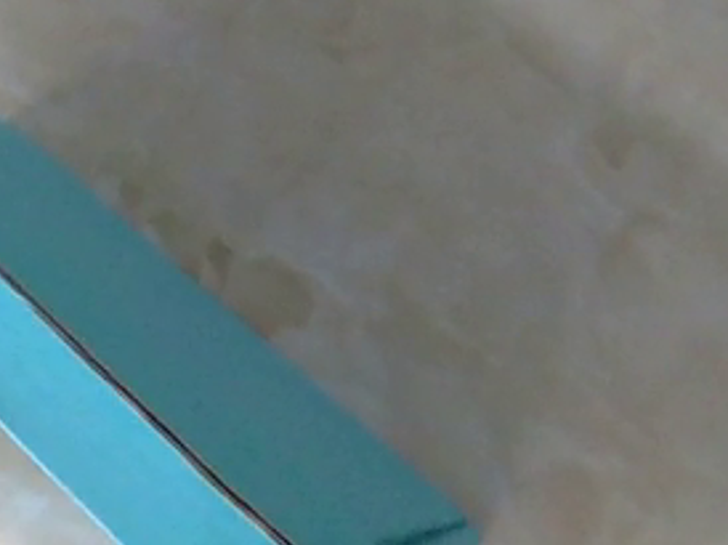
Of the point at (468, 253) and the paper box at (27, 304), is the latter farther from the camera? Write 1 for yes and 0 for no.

0

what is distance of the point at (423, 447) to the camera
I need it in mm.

Approx. 290 mm

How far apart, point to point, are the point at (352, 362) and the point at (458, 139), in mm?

Approx. 70 mm

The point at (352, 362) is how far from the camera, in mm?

Approx. 299 mm

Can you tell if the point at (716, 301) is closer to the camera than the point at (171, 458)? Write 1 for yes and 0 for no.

0

